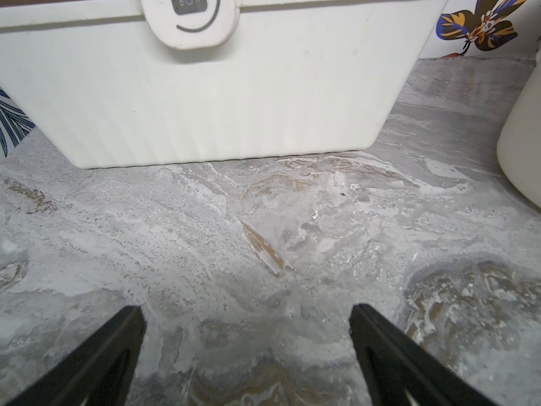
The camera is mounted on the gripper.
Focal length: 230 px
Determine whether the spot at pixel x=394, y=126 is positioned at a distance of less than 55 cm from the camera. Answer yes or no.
yes
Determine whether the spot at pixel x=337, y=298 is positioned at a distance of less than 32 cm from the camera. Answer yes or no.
yes
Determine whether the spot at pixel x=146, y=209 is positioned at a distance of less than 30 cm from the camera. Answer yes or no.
yes
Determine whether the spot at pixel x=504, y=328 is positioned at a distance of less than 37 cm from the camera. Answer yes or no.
yes
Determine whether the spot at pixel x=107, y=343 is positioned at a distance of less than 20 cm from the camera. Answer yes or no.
yes
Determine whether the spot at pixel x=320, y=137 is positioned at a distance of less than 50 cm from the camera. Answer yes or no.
yes
